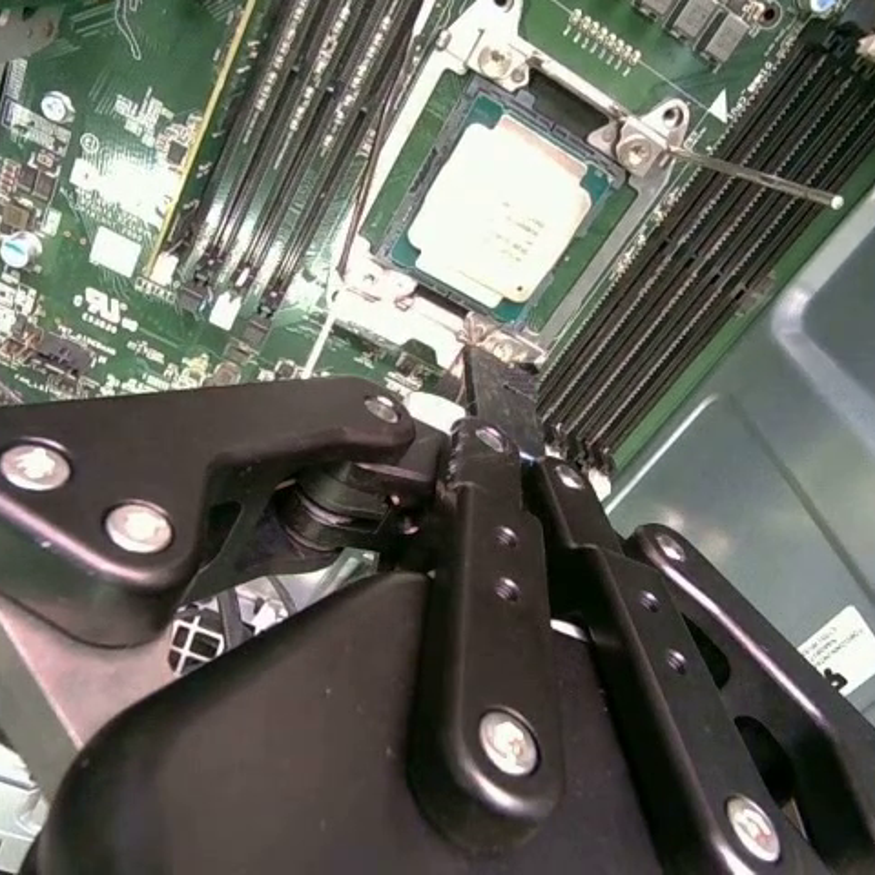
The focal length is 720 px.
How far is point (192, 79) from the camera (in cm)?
19.4
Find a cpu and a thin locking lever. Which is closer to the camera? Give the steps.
Cpu: at (502, 217), depth ≈ 20.6 cm
Thin locking lever: at (753, 177), depth ≈ 16.0 cm
Compare the depths: 16.0 < 20.6
Closer: thin locking lever
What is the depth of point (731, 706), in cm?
10.2
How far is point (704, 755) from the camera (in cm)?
7.3
